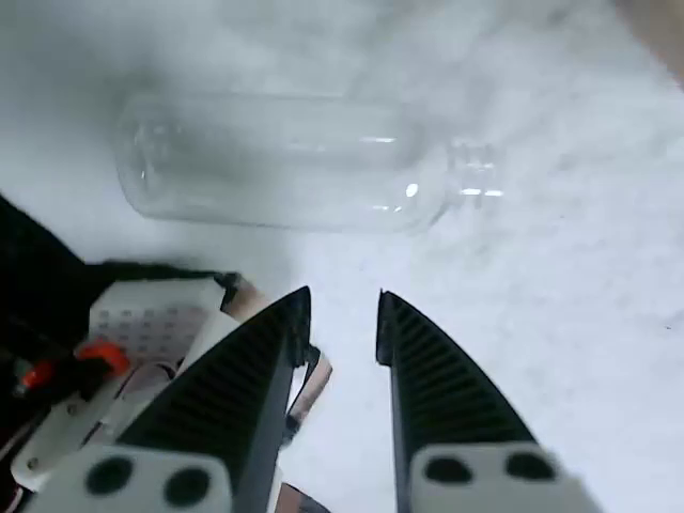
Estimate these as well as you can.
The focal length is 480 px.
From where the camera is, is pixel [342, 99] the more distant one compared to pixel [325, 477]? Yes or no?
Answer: no
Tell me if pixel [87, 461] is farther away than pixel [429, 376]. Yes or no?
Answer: no
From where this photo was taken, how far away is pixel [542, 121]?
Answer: roughly 15.9 centimeters
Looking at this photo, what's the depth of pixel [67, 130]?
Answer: roughly 18.5 centimeters
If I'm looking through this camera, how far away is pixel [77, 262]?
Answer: roughly 22.5 centimeters
